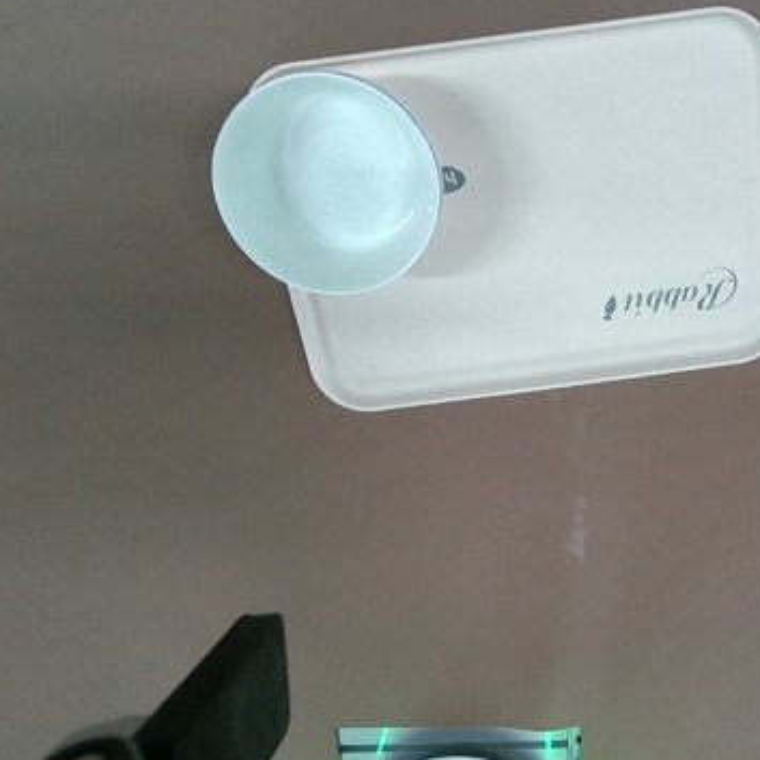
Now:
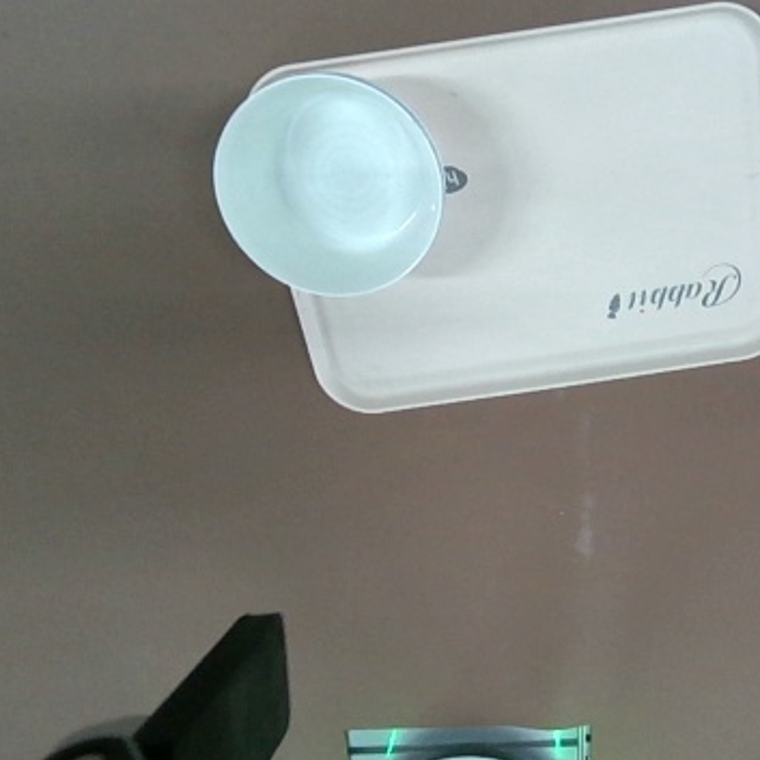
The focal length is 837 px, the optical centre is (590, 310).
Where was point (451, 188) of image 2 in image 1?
[448, 188]
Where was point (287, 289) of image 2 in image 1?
[284, 286]
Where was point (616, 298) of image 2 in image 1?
[612, 300]
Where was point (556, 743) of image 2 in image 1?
[546, 745]
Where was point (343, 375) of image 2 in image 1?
[339, 374]
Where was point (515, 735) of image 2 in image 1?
[505, 735]
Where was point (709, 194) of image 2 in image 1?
[706, 198]
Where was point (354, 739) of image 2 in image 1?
[344, 737]
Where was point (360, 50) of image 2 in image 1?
[360, 49]
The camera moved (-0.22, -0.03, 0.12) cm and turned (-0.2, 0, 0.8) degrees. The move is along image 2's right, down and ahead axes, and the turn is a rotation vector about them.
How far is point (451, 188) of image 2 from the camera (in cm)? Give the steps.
Same point in image 1: (448, 188)
Lens distortion: small
With the camera's turn undone = (448, 188) rotated by (0.2, 0, -0.8) degrees = (446, 187)
Shift in x = 446 - 451 = -5 px, too small to triangulate
Estimated depth ≈ 50.1 cm
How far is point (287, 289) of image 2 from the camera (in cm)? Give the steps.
Same point in image 1: (284, 286)
Lens distortion: small
With the camera's turn undone = (284, 286) rotated by (0.2, 0, -0.8) degrees = (284, 287)
Shift in x = 284 - 287 = -3 px, too small to triangulate
Estimated depth ≈ 51.9 cm
